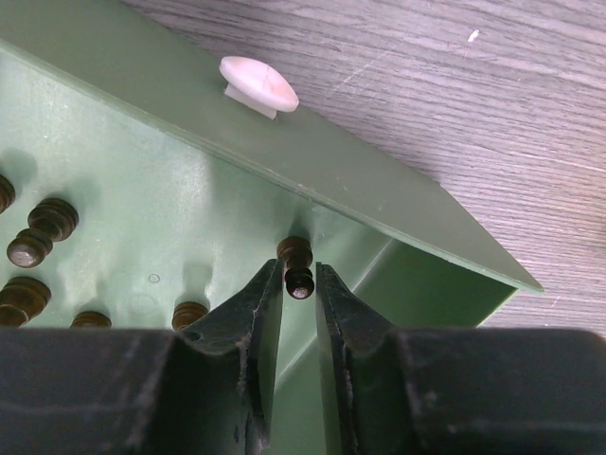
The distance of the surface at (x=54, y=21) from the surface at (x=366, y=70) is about 9.2cm.
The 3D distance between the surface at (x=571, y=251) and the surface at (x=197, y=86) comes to 19.7cm.
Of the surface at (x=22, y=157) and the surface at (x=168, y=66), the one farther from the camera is the surface at (x=22, y=157).
